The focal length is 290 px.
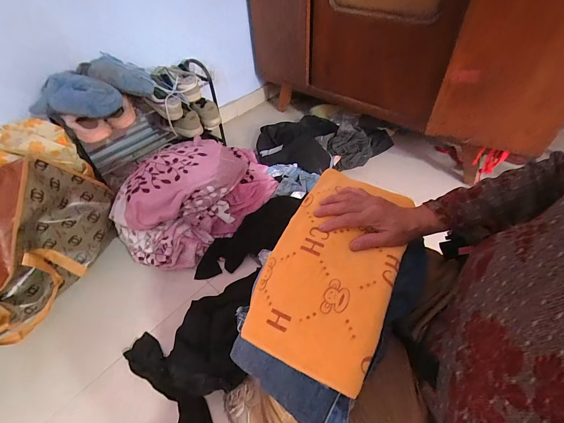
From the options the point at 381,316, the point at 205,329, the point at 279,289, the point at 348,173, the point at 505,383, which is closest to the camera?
the point at 505,383

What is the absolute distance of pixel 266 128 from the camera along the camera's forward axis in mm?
1503

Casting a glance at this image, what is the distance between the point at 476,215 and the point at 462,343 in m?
0.206

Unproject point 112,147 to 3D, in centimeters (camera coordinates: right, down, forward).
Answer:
(-75.6, -28.3, 129.1)

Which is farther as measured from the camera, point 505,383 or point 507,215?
point 507,215

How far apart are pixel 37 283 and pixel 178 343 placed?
50.8 centimetres

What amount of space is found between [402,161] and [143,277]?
122.5 cm

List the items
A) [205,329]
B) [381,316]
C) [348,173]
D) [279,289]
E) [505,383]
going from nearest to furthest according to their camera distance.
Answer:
[505,383]
[381,316]
[279,289]
[205,329]
[348,173]

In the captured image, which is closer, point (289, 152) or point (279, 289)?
point (279, 289)

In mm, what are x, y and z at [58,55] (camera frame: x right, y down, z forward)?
(-866, -607, 1124)

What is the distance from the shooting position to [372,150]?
1.364 meters

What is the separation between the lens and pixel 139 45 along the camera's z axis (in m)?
1.146

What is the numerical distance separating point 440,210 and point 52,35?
1.335 m

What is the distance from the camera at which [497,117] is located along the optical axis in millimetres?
1002

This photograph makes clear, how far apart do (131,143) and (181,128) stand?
27.6 centimetres

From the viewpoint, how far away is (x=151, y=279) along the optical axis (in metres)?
1.026

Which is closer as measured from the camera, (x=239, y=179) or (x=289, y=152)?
(x=239, y=179)

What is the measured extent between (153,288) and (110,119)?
617 mm

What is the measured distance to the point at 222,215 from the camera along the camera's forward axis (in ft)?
3.326

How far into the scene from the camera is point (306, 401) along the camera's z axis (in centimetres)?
40.0

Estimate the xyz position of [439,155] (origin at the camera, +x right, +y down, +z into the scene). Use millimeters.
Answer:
(752, -270, 1385)

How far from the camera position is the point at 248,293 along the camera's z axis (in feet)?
2.730

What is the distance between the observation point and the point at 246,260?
39.93 inches
